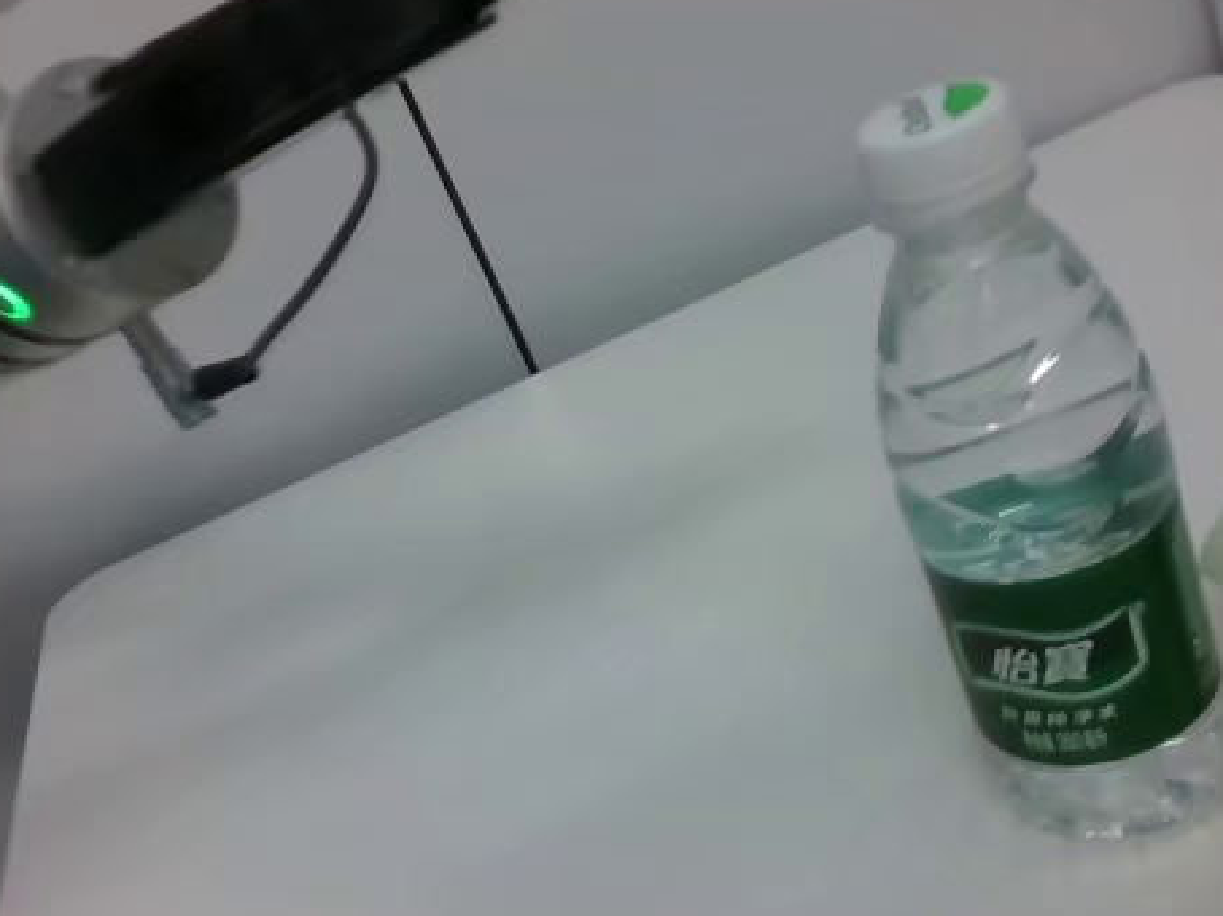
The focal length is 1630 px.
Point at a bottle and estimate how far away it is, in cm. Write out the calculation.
Position in the image: (1022, 418)
Opposite edges: (900, 503), (1163, 423)
Span in the image = sqrt((1163 - 900)^2 + (503 - 423)^2) = 275 px
Real span ≈ 5.7 cm
Distance from the camera = focal length * real span / span in the image = 1630 * 5.7 / 275 = 33.8 cm
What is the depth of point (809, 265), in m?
0.75
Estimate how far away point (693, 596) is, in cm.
54.7
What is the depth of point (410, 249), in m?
0.75
